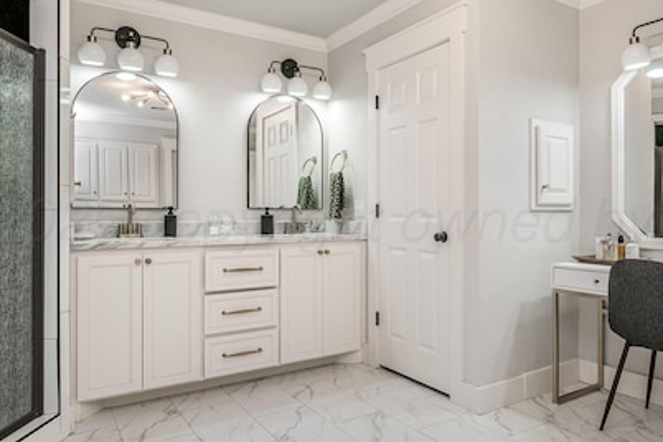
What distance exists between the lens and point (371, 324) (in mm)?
3433

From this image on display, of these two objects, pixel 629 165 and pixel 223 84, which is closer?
pixel 629 165

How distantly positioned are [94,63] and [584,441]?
3260mm

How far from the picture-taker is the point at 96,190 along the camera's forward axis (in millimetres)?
3128

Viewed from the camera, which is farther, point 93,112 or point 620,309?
point 93,112

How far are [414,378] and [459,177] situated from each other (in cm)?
127

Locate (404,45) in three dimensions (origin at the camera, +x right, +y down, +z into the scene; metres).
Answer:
(0.46, -1.08, 3.09)

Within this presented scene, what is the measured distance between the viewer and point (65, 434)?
7.94 feet

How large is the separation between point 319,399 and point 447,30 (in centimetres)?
218

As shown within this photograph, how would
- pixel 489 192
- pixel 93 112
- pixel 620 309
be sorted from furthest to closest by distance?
pixel 93 112
pixel 489 192
pixel 620 309

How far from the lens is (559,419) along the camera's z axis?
8.08 ft

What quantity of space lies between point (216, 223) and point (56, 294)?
1247 millimetres

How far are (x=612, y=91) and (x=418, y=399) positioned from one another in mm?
2096

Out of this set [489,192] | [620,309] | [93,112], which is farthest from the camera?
[93,112]

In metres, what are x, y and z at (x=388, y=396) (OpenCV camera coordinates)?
(0.33, 1.00, 2.86)

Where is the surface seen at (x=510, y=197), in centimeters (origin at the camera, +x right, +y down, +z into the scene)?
(99, -13, 272)

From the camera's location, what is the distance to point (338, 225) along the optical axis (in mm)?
3766

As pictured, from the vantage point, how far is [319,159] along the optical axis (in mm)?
3904

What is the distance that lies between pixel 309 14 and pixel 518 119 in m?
1.60

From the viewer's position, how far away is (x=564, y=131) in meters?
2.95

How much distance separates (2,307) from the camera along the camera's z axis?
85.6 inches

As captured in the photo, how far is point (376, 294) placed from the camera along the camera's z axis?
134 inches
